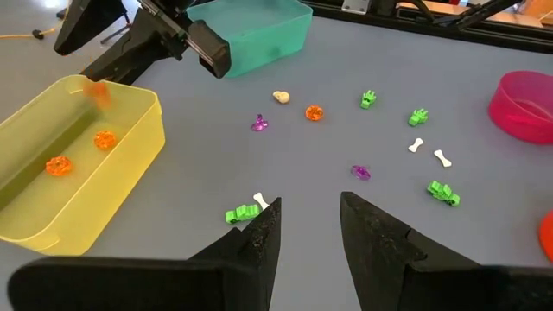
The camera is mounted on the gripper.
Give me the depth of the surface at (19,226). Looks like 277 millimeters.
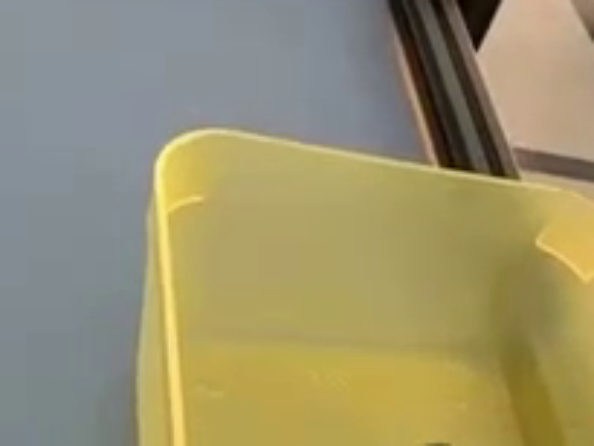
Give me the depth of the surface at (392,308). Looks like 277 millimeters.
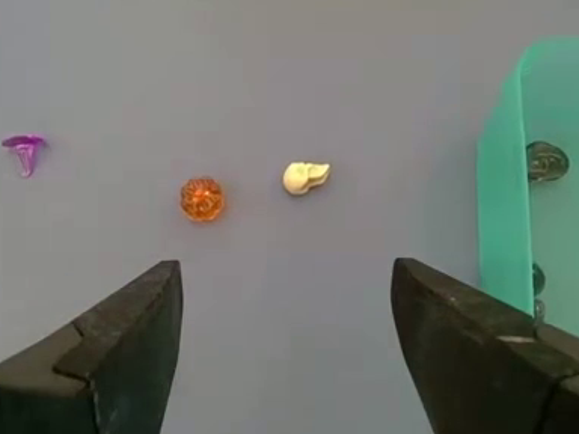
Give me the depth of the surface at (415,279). Looks like 97 millimeters.
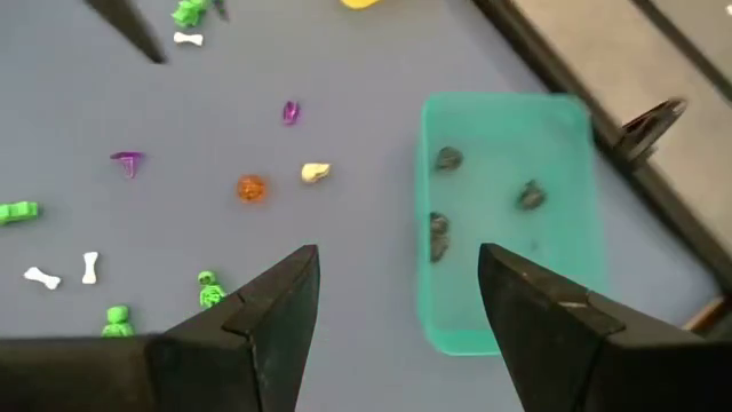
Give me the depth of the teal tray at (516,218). Looks like 325 millimeters.
